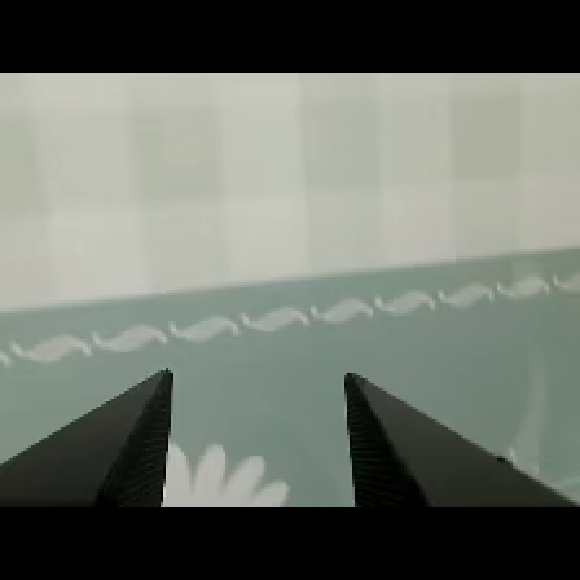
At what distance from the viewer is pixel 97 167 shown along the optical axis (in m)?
0.27

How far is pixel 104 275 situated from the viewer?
28.0 cm

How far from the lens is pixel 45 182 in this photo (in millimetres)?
267

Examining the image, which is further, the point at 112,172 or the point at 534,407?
the point at 534,407

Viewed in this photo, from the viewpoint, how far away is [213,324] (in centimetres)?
29.7

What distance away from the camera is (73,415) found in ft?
0.94

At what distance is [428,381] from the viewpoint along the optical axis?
1.085 feet

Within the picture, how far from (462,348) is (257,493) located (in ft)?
0.43

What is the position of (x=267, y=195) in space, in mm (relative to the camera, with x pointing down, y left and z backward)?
(-49, 1, -293)

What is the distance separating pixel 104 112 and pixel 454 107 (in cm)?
16.9

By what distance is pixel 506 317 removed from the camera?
33.7 cm

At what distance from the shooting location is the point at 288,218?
29.7 cm

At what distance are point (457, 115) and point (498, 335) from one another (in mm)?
119

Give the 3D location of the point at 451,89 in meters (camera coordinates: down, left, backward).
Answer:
(-0.104, -0.090, -0.307)

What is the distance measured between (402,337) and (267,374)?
0.07 metres

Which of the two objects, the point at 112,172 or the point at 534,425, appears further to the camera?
the point at 534,425

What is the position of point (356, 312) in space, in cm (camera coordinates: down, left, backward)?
(0.6, -4.3, -31.4)

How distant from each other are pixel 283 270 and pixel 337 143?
0.216 feet

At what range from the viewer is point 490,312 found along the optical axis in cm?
33.4
